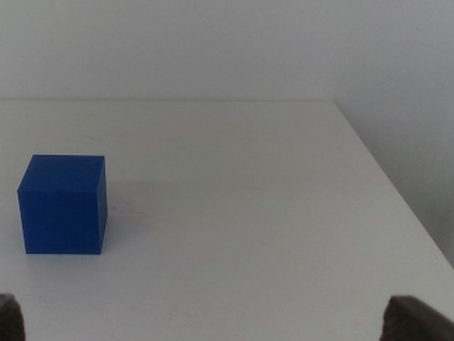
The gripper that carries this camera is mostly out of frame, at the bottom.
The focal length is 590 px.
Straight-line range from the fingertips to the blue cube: 27.6 cm.
